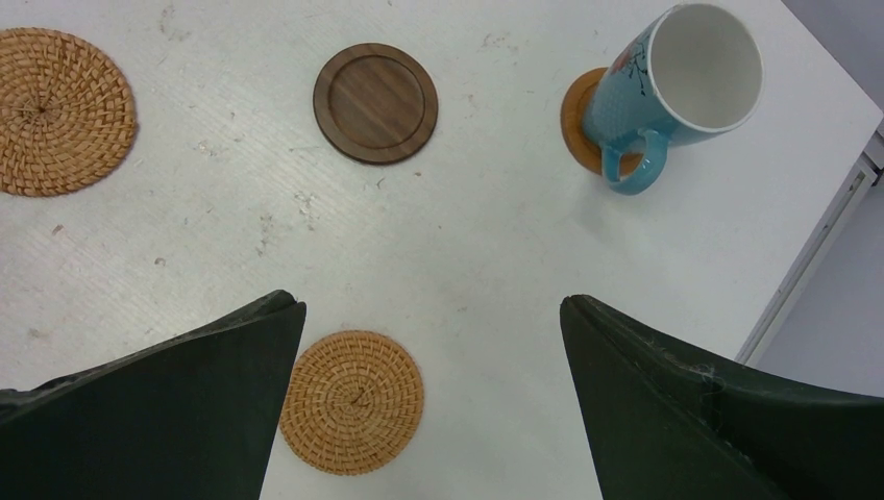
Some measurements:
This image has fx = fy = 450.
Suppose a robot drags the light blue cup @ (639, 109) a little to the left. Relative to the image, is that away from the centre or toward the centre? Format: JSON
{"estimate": "toward the centre"}
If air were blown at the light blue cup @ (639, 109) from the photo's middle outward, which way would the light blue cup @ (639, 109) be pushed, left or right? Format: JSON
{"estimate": "right"}
